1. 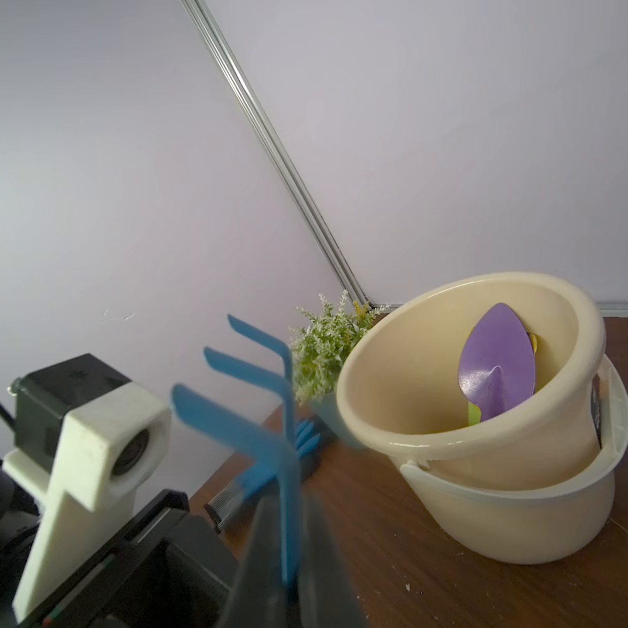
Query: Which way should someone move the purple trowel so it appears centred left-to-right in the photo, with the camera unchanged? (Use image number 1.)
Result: Left.
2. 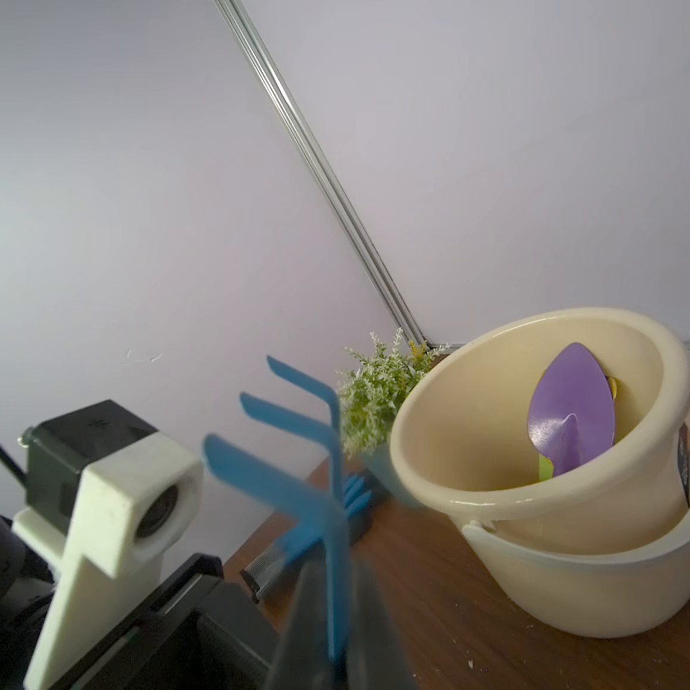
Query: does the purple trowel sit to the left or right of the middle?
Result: Right.
